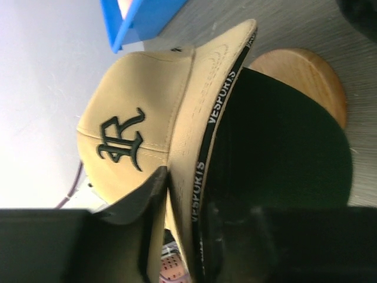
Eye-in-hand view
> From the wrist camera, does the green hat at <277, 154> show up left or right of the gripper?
Right
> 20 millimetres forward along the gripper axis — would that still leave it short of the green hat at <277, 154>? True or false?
False
